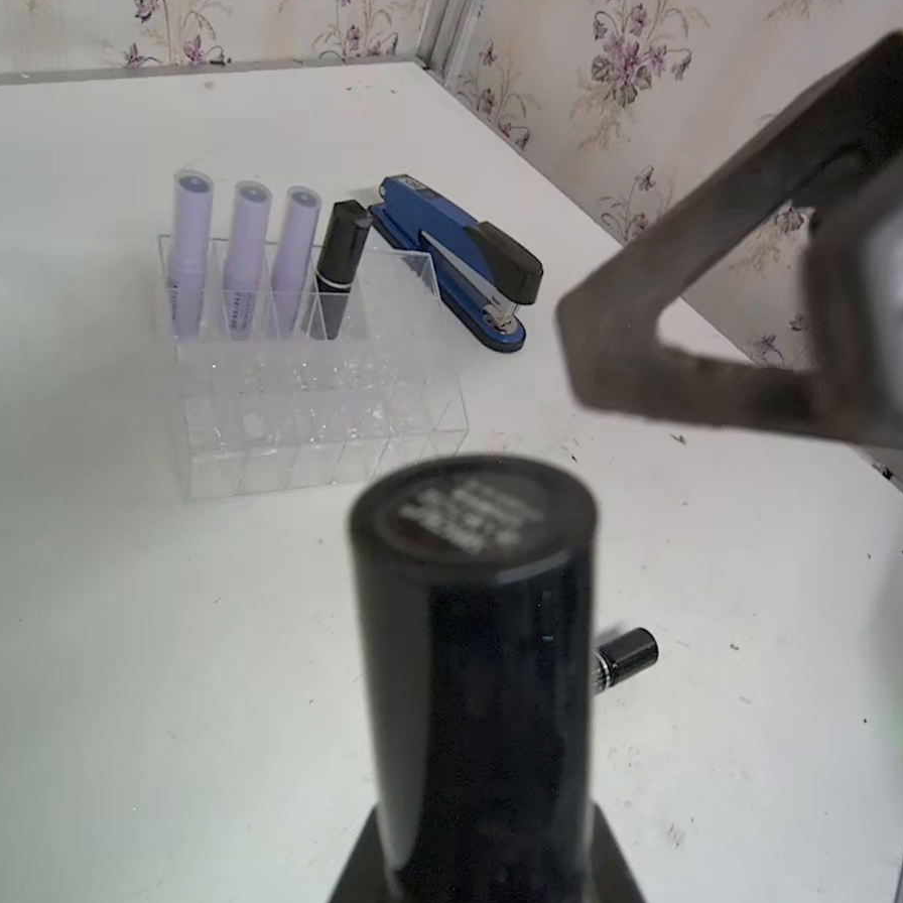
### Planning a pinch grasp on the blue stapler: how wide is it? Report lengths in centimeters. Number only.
6

